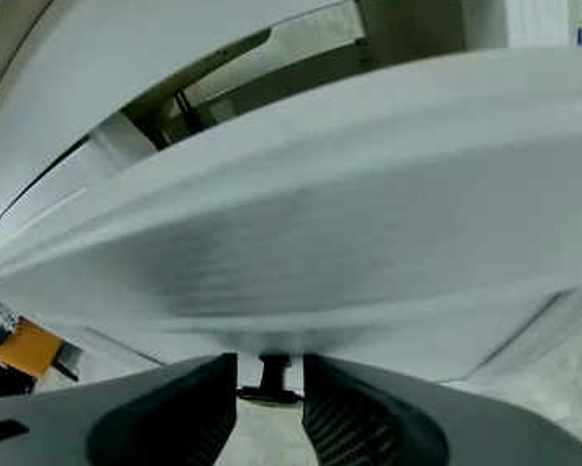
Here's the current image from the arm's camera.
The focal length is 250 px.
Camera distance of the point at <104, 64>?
Around 11.1 cm.

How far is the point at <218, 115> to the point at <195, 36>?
Around 51.9 cm.

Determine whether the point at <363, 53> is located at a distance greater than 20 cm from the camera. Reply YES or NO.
YES.

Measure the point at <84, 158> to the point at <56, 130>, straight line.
Around 3.3 cm.

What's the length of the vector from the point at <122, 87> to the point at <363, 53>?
Around 49.4 cm.

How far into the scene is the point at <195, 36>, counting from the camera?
Around 10.5 cm.

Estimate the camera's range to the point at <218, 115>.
Around 56.9 cm.

